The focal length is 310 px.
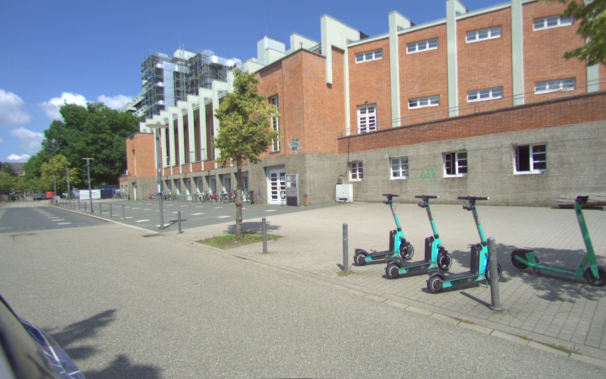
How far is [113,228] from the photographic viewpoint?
12.7 metres

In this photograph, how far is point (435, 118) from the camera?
62.3 ft

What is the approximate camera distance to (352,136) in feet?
63.6

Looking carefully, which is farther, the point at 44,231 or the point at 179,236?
the point at 44,231

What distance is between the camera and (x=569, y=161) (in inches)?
468

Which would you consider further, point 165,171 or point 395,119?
point 165,171

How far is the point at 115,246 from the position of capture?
335 inches

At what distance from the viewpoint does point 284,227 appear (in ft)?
34.3

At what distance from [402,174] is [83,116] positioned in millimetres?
72212

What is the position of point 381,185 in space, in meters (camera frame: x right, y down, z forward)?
(4.76, -0.14, 17.97)

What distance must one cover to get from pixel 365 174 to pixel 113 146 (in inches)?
2483

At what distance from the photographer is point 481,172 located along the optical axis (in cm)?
1412

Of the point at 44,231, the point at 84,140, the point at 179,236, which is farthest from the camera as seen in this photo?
the point at 84,140

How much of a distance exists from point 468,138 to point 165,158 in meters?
37.3

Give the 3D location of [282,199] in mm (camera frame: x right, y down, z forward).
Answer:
(-1032, 724, 20611)

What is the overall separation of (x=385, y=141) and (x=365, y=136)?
1382 millimetres

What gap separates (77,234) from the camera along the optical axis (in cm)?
1111

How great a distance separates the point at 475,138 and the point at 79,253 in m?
15.3

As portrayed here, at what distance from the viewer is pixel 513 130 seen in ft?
43.3

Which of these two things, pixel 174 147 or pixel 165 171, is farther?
pixel 174 147

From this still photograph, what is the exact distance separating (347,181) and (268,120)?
38.9 feet

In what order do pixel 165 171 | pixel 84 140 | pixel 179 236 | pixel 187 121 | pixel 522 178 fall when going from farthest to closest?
pixel 84 140 → pixel 165 171 → pixel 187 121 → pixel 522 178 → pixel 179 236

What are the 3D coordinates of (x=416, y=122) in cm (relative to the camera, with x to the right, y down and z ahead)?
(607, -329, 1624)
